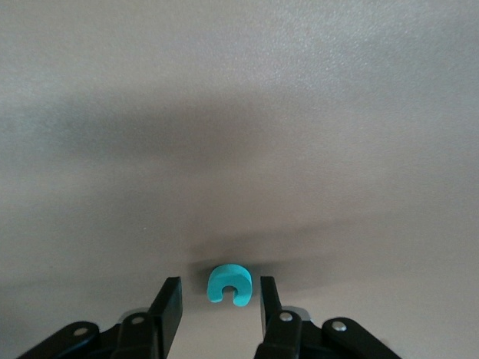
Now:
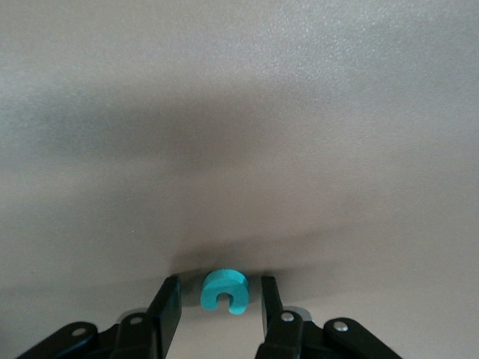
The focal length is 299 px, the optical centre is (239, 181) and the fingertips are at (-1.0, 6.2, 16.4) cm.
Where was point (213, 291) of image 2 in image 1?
[218, 284]
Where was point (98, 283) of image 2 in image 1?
[111, 276]
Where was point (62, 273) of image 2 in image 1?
[78, 267]
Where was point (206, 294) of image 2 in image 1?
[212, 287]
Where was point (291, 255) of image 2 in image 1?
[292, 250]
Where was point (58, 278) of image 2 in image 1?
[75, 271]
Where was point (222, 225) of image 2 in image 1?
[228, 222]
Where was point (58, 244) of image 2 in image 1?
[76, 240]
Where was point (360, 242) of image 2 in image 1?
[355, 239]
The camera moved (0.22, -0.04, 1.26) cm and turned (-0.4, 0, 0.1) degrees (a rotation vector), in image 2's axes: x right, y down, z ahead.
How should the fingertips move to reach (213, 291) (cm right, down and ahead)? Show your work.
Match in image 1: (218, 284)
Lens distortion: small
Without the rotation = (218, 284) rotated by (0.4, 0, -0.1) degrees = (218, 282)
Disparity in y = 282 − 291 = -9 px, too small to triangulate
Depth ≈ 15.1 cm
Right of the camera = (x − centre x) × depth / focal length = (213 − 239) × 15.1 / 299 = -1.3 cm
Down from the camera = (y − centre y) × depth / focal length = (291 − 181) × 15.1 / 299 = 5.6 cm
From the fingertips = (right, down, depth) − fingertips = (-1.3, 5.6, 15.1) − (-1.0, 6.2, 16.4) = (-0.3, -0.6, -1.3) cm
Between the fingers? yes
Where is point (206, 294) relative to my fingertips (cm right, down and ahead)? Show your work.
Match in image 1: (212, 287)
Lens distortion: small
Without the rotation = (212, 287) rotated by (0.4, 0, -0.1) degrees = (212, 285)
Disparity in y = 285 − 294 = -9 px, too small to triangulate
Depth ≈ 15.2 cm
Right of the camera = (x − centre x) × depth / focal length = (206 − 239) × 15.2 / 299 = -1.7 cm
Down from the camera = (y − centre y) × depth / focal length = (294 − 181) × 15.2 / 299 = 5.7 cm
From the fingertips = (right, down, depth) − fingertips = (-1.7, 5.7, 15.2) − (-1.0, 6.2, 16.4) = (-0.7, -0.5, -1.2) cm
Between the fingers? yes
